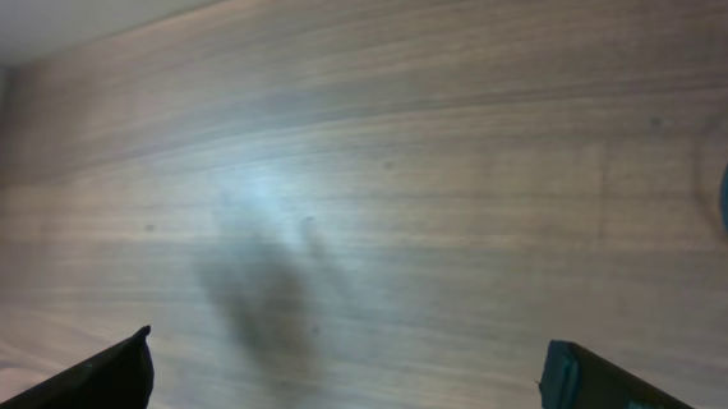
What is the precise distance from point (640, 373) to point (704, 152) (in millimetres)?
193

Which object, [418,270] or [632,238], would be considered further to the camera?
[418,270]

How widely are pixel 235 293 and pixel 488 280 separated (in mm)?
305

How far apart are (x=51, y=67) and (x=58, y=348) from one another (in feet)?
1.828

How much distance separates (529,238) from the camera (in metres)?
0.395

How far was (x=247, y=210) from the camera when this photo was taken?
0.535 metres

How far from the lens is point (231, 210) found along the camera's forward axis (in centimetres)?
54.5

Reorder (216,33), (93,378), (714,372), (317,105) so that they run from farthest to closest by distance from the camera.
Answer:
(216,33) → (317,105) → (714,372) → (93,378)

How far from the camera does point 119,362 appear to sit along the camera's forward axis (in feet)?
0.260

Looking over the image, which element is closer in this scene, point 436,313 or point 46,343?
point 436,313

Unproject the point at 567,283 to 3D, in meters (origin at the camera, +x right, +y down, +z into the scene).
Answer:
(0.182, 0.071, 0.374)

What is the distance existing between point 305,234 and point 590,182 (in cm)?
30.3

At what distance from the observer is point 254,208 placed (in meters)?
0.531

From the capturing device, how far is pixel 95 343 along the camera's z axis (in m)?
0.593

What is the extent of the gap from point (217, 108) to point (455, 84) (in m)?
0.343

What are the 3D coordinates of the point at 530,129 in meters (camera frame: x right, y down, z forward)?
(0.166, -0.074, 0.416)

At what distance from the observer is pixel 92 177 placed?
0.682 metres

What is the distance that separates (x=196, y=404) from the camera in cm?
50.1

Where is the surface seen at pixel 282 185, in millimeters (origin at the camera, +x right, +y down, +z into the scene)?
(-102, -23, 521)

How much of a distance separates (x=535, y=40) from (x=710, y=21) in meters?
0.143

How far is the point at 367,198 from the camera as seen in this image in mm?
471

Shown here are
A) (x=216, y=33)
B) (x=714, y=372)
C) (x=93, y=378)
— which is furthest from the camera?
(x=216, y=33)
